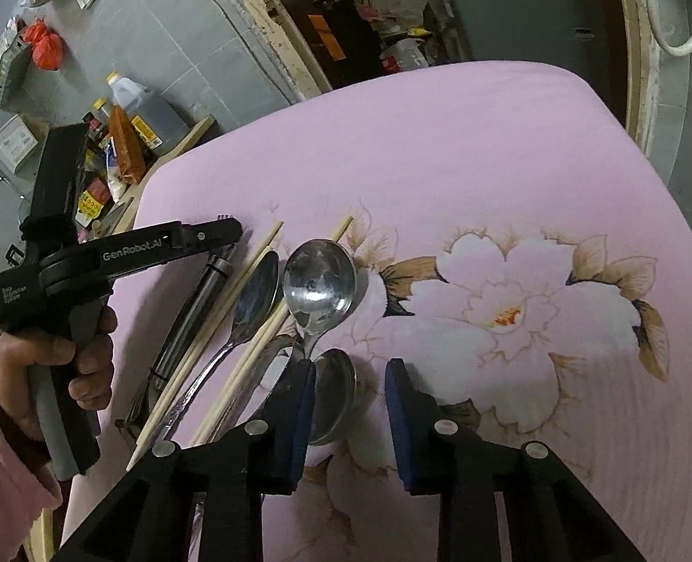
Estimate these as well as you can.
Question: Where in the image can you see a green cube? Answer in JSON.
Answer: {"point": null}

Question: Locate a cloth-covered table and estimate the distance from the camera (centimeters). Answer in JSON.
Answer: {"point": [495, 152], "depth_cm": 15.6}

